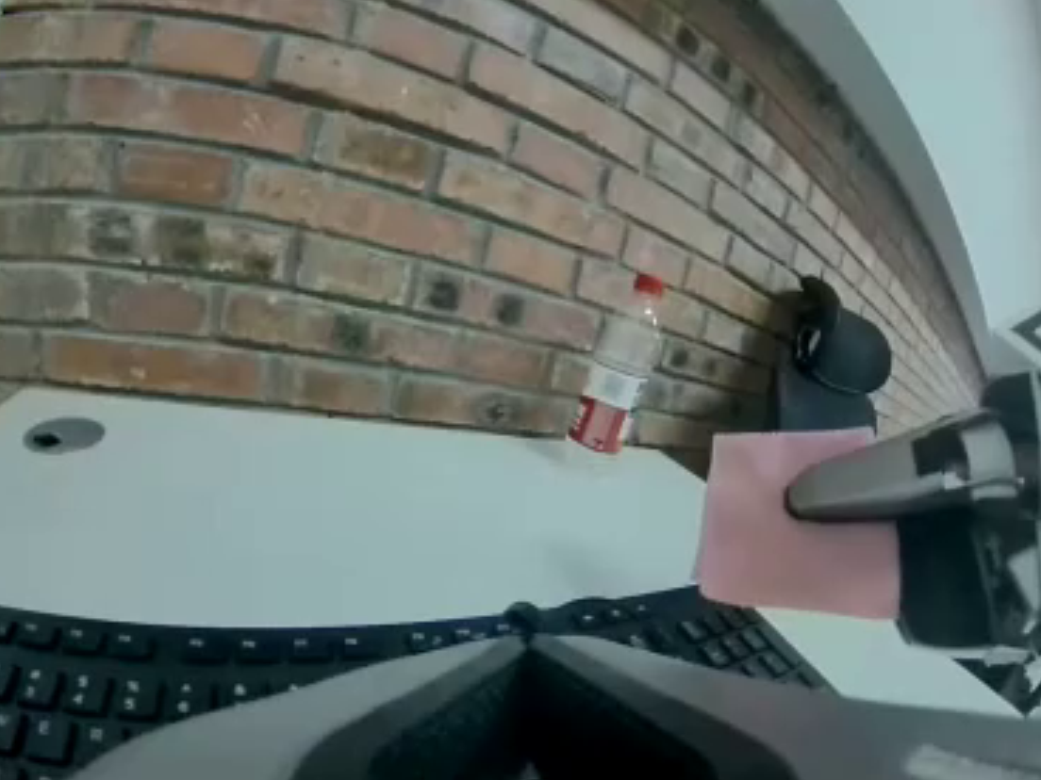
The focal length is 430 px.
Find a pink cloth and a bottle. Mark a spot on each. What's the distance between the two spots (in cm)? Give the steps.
Pink cloth: pixel (759, 558), depth ≈ 19.0 cm
Bottle: pixel (626, 357), depth ≈ 42.8 cm
Offset across the image ≈ 14.3 cm
Depth offset = 42.8 - 19.0 = 23.8 cm
Straight-line distance = √(offset across the image² + depth offset²) = √(14.3² + 23.8²) = 27.8 cm
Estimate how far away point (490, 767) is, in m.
0.09
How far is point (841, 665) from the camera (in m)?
0.26
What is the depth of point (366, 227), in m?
0.37
